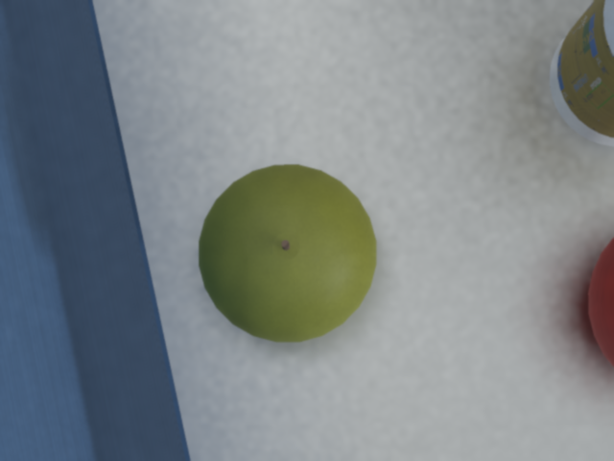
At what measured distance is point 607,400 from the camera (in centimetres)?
44.6

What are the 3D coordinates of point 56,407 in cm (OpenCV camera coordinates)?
(-8.6, 6.0, 41.5)

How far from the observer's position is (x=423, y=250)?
452 mm

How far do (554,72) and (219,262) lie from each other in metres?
0.15

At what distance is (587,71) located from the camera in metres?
0.40

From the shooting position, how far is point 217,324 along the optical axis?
0.45 meters

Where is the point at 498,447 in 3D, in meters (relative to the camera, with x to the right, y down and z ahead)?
(0.070, 0.079, 0.445)

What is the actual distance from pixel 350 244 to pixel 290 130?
0.07 m

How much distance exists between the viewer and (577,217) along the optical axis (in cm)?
45.3

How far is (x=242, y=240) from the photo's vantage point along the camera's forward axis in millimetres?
398

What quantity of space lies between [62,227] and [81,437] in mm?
99

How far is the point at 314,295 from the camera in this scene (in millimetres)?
398

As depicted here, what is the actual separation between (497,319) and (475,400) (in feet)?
0.10

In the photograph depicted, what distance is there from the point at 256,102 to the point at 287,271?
0.291 ft

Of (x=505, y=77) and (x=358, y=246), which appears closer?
(x=358, y=246)

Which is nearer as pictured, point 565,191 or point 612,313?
point 612,313

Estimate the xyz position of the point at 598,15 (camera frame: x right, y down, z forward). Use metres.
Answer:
(0.091, -0.067, 0.381)

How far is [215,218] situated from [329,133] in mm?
70

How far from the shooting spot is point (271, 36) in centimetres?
46.0

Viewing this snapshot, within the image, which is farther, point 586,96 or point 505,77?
point 505,77

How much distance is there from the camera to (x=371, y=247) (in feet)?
1.35
